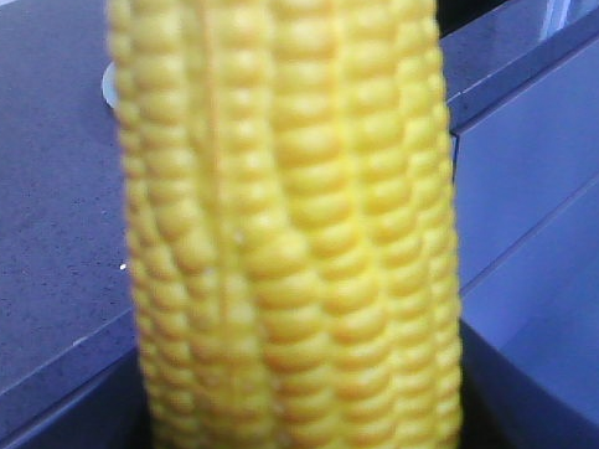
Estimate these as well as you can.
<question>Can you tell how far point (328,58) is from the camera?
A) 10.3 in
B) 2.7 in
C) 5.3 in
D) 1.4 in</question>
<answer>B</answer>
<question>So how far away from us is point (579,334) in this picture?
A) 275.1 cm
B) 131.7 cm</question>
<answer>B</answer>
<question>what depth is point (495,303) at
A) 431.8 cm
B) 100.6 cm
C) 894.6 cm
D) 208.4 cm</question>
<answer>B</answer>
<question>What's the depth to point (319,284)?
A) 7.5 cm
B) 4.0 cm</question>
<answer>A</answer>
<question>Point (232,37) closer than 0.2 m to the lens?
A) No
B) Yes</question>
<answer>B</answer>
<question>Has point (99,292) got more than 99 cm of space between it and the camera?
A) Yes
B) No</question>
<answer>B</answer>
